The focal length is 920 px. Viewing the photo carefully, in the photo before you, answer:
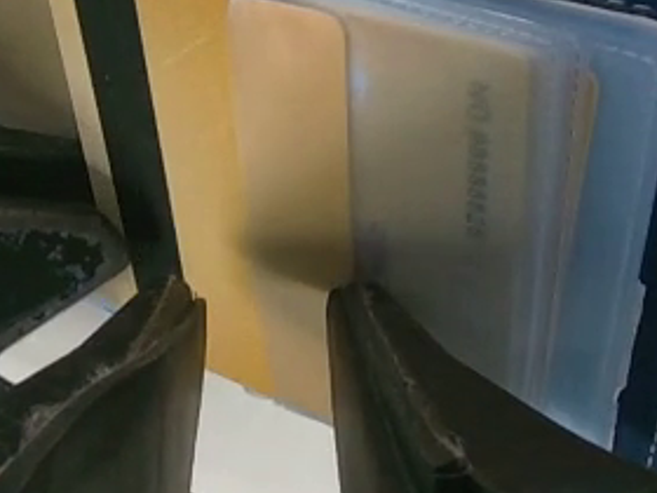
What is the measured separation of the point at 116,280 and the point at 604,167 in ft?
0.334

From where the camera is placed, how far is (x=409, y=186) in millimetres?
132

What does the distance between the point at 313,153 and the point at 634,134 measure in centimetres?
4.7

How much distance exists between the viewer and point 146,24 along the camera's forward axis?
0.137 meters

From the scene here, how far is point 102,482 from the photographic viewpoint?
71mm

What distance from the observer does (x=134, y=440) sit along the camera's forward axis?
8.9 cm

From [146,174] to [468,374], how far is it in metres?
0.078

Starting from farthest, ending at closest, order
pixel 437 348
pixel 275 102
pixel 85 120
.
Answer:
1. pixel 85 120
2. pixel 275 102
3. pixel 437 348

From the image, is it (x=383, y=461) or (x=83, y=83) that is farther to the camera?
(x=83, y=83)

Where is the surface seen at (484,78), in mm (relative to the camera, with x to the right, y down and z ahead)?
(20, -21, 115)

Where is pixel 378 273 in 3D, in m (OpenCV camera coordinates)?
(0.008, 0.004, 0.145)

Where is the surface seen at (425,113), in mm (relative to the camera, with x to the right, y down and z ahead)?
(13, -18, 123)

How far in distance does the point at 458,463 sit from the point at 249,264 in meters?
0.089

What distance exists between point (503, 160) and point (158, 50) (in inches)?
2.19

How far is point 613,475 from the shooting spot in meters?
0.072

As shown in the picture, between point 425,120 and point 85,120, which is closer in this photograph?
point 425,120

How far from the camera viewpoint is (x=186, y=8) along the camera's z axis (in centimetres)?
13.1

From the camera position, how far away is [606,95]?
108mm

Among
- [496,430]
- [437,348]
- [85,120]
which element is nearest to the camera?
[496,430]

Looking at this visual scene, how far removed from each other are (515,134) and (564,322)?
0.099 ft

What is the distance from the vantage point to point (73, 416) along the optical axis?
0.084m

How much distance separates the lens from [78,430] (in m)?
0.082
